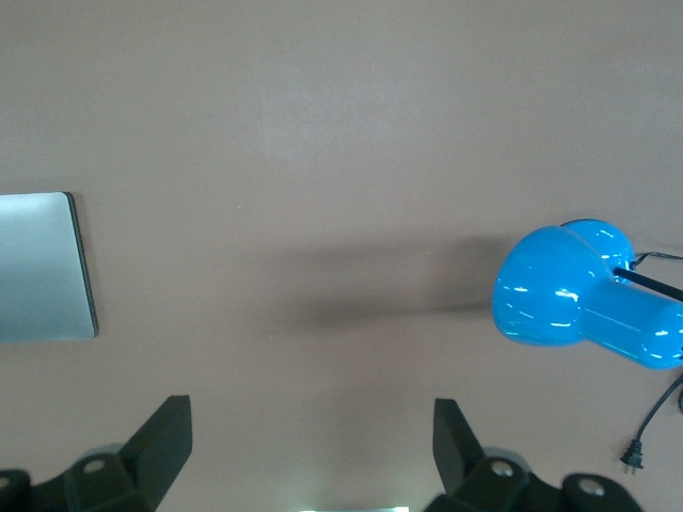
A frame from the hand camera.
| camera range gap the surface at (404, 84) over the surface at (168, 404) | 391 millimeters |
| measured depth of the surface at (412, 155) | 549 millimeters |
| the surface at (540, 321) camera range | 349 millimeters |
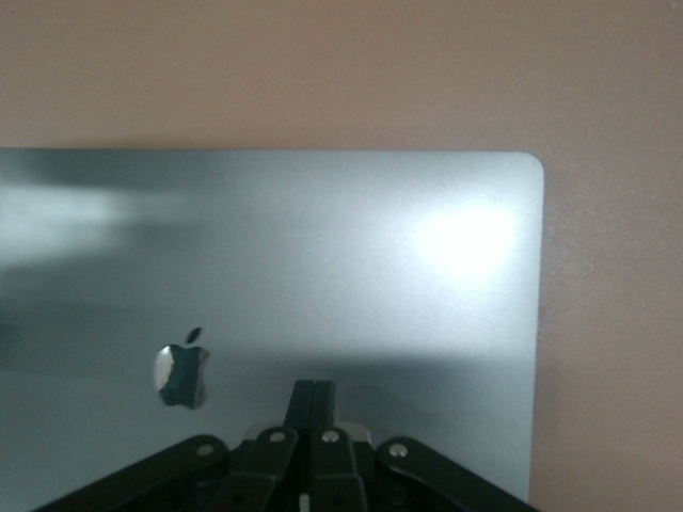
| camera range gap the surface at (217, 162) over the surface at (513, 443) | 38 millimeters |
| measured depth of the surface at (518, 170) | 169 millimeters |
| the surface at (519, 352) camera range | 162 millimeters |
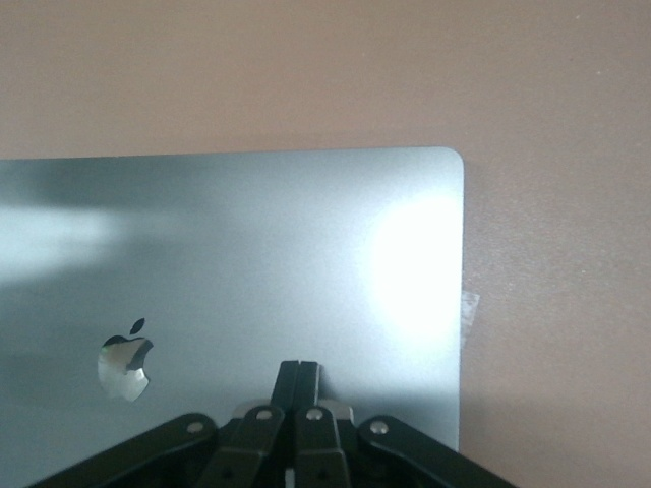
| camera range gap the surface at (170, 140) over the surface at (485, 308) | 62 millimeters |
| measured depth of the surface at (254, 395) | 166 millimeters |
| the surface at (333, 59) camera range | 216 millimeters |
